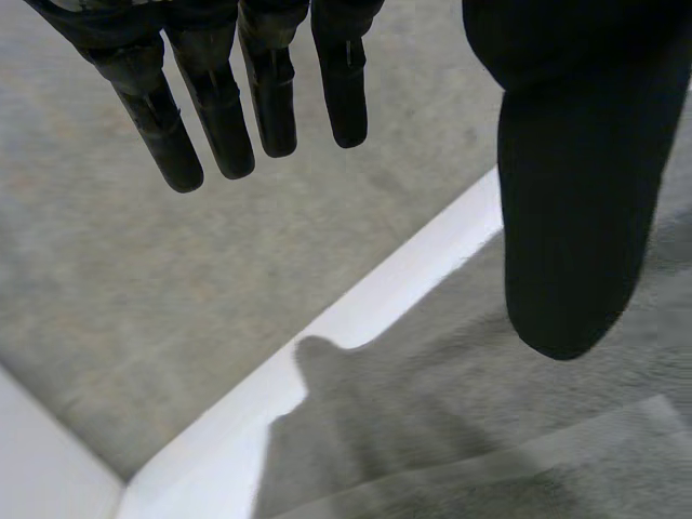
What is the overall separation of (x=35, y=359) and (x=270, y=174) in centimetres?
41.9

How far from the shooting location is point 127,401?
61.4cm

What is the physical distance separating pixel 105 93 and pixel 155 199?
157 mm

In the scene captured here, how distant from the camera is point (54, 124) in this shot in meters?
0.569

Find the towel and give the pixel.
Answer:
(454, 433)

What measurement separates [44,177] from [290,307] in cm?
38.4

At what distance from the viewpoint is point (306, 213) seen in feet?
2.208

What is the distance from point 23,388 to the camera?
0.572 metres

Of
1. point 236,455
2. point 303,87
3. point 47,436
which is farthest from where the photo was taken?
point 303,87

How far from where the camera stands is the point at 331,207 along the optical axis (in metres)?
0.684

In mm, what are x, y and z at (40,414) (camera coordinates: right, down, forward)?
(-407, 201, 558)

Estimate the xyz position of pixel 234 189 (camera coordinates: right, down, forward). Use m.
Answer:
(-0.170, -0.111, 0.640)

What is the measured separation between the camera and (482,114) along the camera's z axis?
75.3cm

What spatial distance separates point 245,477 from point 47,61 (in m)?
0.587

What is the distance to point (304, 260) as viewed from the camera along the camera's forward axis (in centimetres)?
67.5

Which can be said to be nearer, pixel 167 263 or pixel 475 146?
pixel 167 263

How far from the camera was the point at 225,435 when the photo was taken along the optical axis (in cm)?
51.2

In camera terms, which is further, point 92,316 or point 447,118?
point 447,118
